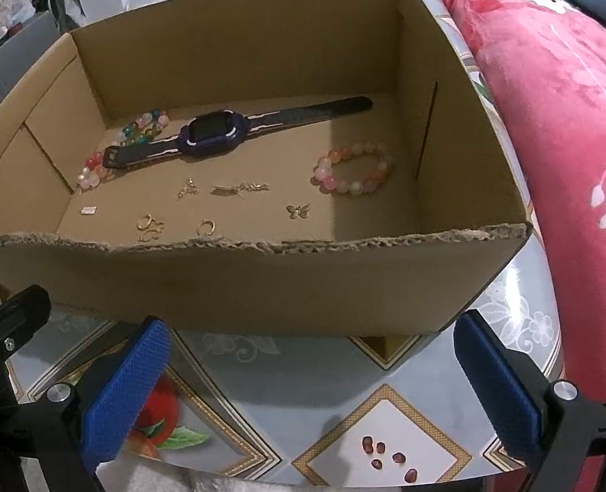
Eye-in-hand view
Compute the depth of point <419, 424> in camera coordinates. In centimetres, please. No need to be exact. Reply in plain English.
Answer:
Point <419, 424> appears at a camera distance of 16 centimetres.
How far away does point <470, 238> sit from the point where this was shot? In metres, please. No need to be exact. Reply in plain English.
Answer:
Point <470, 238> appears at a camera distance of 0.09 metres.
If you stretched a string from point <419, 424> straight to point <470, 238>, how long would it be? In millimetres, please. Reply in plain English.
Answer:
The straight-line distance between point <419, 424> and point <470, 238> is 120 millimetres.
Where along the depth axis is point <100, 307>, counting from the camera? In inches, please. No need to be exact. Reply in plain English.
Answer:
The range from the camera to point <100, 307> is 7 inches.
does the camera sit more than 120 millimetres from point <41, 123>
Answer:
yes
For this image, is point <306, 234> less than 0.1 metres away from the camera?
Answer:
no
